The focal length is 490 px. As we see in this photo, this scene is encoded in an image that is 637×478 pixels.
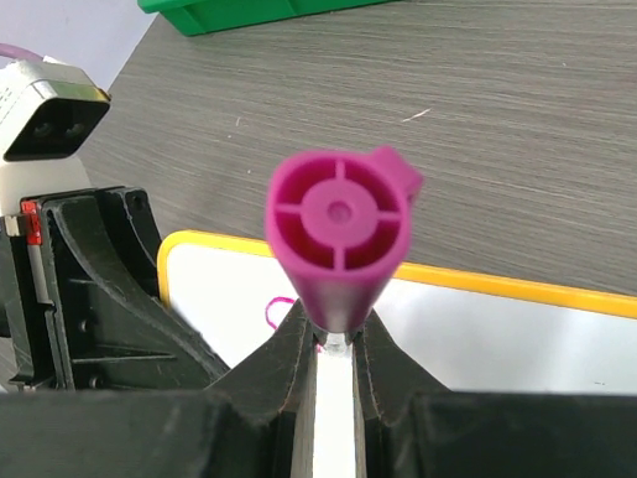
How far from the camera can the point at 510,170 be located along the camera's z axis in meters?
0.333

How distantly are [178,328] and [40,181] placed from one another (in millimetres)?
99

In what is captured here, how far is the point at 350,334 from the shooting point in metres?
0.104

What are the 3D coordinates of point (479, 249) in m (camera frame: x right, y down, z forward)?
(0.108, 0.007, 0.320)

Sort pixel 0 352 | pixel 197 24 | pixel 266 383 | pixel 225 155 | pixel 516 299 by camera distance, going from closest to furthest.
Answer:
pixel 266 383 → pixel 516 299 → pixel 225 155 → pixel 0 352 → pixel 197 24

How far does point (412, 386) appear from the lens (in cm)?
8.1

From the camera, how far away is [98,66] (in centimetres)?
63.7

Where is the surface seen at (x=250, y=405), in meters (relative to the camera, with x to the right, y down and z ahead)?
(-0.010, 0.025, 0.073)

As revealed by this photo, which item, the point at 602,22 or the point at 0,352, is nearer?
the point at 602,22

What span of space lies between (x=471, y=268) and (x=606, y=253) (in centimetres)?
8.1

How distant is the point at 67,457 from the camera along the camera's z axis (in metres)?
0.032

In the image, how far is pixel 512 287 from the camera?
6.20 inches

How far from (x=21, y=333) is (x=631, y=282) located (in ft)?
1.057

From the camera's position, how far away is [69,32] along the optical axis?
0.605 metres

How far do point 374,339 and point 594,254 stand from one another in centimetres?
23.7

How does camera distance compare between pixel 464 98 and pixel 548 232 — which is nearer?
pixel 548 232

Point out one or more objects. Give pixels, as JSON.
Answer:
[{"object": "magenta-capped white marker", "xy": [340, 227]}]

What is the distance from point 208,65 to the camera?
1.791 feet
